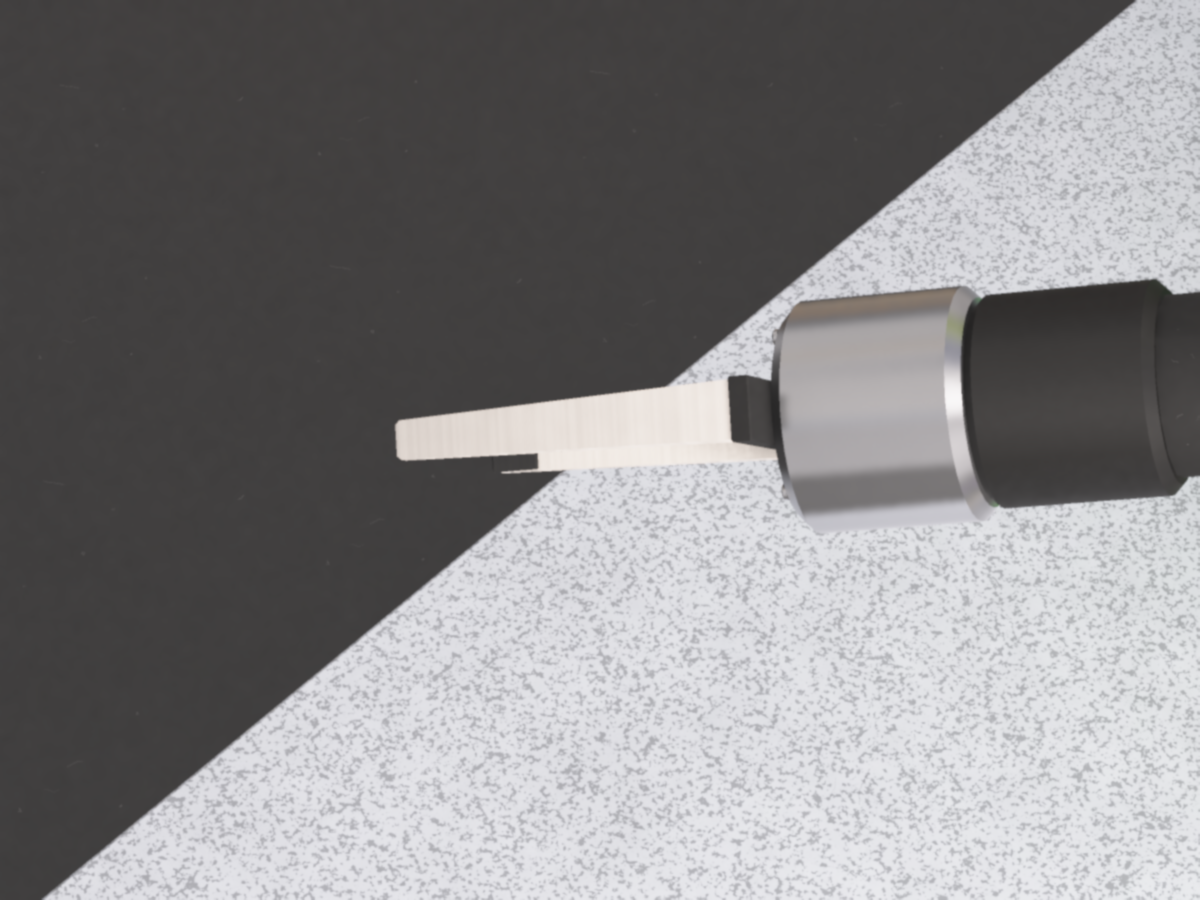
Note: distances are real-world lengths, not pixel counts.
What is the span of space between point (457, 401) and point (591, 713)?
109.4 centimetres

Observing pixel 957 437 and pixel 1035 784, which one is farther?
pixel 1035 784

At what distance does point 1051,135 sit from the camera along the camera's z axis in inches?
69.30

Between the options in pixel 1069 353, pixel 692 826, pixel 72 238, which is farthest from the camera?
pixel 72 238

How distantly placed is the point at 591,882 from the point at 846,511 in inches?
15.53

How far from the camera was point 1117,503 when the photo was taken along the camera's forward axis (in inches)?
63.70

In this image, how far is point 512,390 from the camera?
8.631 feet

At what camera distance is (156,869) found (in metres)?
1.488

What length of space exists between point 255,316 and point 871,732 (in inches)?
47.08

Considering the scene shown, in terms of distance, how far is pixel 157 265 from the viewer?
2700 mm

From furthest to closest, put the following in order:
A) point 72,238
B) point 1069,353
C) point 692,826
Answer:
point 72,238
point 692,826
point 1069,353

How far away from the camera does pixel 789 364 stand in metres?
1.120

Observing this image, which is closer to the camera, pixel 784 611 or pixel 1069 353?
pixel 1069 353

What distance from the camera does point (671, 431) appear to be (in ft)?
3.650

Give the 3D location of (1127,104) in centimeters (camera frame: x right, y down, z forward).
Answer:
(23.0, -15.1, 177.4)

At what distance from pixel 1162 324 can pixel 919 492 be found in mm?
81

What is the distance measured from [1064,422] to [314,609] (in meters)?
1.443

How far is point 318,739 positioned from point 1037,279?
381 mm

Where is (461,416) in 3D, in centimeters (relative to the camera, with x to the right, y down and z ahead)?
(-3.9, -0.9, 113.8)

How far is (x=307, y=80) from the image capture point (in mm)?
2824

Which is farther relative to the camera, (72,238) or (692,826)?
(72,238)

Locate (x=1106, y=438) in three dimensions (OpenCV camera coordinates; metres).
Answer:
(0.136, -0.003, 1.094)

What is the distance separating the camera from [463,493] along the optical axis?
2.570 metres
